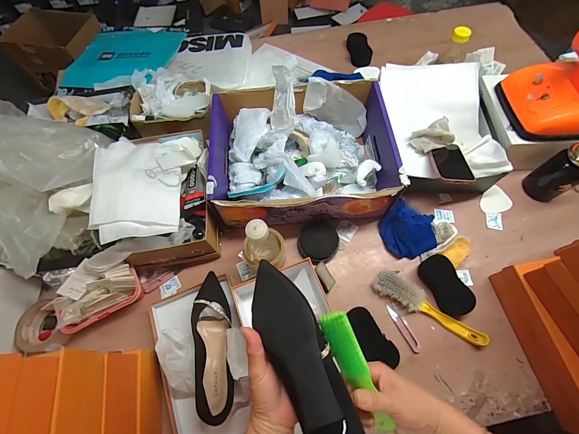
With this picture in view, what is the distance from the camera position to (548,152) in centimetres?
65.5

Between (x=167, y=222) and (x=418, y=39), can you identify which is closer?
(x=167, y=222)

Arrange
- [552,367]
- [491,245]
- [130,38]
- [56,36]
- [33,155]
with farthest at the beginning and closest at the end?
1. [56,36]
2. [130,38]
3. [491,245]
4. [33,155]
5. [552,367]

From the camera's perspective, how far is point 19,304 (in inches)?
23.33

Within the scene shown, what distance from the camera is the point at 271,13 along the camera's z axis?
186.5 cm

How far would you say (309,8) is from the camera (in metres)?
2.007

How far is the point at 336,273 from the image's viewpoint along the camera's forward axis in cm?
64.5

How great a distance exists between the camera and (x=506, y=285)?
576 mm

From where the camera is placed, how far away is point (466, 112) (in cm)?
71.6

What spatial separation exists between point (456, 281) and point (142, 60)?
1102 mm

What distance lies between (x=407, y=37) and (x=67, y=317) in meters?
1.272

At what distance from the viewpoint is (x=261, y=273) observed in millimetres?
397

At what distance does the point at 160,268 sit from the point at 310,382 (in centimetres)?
46.7

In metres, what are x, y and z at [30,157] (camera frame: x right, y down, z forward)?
(-0.513, -0.117, 0.559)

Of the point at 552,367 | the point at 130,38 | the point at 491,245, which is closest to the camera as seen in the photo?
the point at 552,367

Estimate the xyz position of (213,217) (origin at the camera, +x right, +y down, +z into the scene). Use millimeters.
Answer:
(-181, 1, 671)

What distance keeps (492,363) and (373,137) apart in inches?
21.43

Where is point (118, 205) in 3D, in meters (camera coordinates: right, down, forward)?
(-0.318, -0.022, 0.526)

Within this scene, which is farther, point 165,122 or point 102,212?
point 165,122

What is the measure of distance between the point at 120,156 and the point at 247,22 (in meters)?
2.058

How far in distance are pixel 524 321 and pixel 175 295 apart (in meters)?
0.715

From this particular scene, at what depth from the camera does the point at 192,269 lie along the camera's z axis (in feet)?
2.172

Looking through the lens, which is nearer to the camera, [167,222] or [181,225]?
[167,222]
